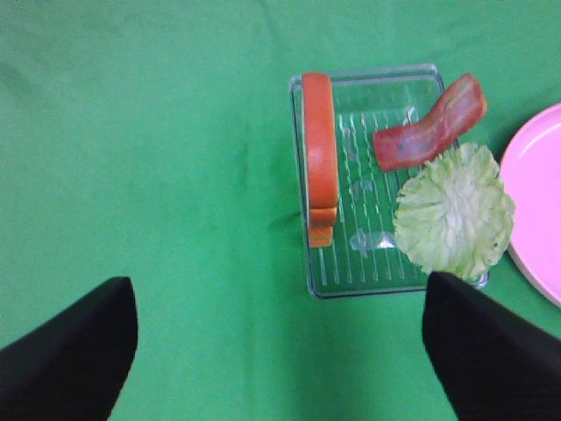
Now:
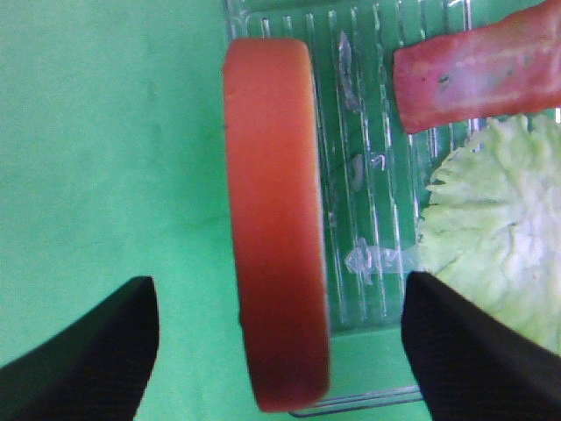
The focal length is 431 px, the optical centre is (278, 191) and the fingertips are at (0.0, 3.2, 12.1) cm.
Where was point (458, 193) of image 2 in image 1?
[413, 201]
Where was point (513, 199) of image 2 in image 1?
[443, 199]
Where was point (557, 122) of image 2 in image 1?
[455, 149]
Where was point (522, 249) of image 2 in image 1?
[452, 224]
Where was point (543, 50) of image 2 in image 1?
[440, 120]
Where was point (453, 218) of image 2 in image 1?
[413, 216]
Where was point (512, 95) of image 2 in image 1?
[434, 147]
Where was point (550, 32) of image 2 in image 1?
[441, 111]
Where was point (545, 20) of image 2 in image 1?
[439, 107]
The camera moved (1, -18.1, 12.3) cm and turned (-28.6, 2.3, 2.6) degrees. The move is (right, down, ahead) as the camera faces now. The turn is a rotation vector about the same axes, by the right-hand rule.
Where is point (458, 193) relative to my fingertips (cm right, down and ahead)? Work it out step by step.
Same point in image 1: (413, 201)
Lens distortion: small
With the camera's turn undone = (413, 201) rotated by (28.6, -2.3, -2.6) degrees = (405, -37)
Disparity in y = -37 − 193 = -230 px
Pixels from centre = -37 − 191 = -228 px
Depth = (focal length × move down − pixels from centre × move ahead) ÷ disparity = (431 × (-18.1) − (-228) × 12.3) ÷ (-230) = (-7801.1 − (-2804.4)) ÷ (-230) = -4996.7 ÷ (-230) = 21.7 cm
Right of the camera ≈ 8.9 cm
Down from the camera ≈ 0.1 cm
Offset = (right, down, depth) − fingertips = (8.9, 0.1, 21.7) − (0.0, 3.2, 12.1) = (8.9, -3.1, 9.6) cm
Would closing now pinch that exact spot? no
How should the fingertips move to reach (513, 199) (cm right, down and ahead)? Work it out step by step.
Same point in image 1: (443, 199)
Lens distortion: small
With the camera's turn undone = (443, 199) rotated by (28.6, -2.3, -2.6) degrees = (438, -41)
Disparity in y = -41 − 199 = -240 px
Pixels from centre = -41 − 191 = -232 px
Depth = (focal length × move down − pixels from centre × move ahead) ÷ disparity = (431 × (-18.1) − (-232) × 12.3) ÷ (-240) = (-7801.1 − (-2853.6)) ÷ (-240) = -4947.5 ÷ (-240) = 20.6 cm
Right of the camera = (x − centre x) × depth ÷ focal length = (513 − 278) × 20.6 ÷ 431 = 11.2 cm
Down from the camera = (y − centre y) × depth ÷ focal length = (199 − 191) × 20.6 ÷ 431 = 0.4 cm
Offset = (right, down, depth) − fingertips = (11.2, 0.4, 20.6) − (0.0, 3.2, 12.1) = (11.2, -2.8, 8.5) cm
Would closing now pinch that exact spot? no
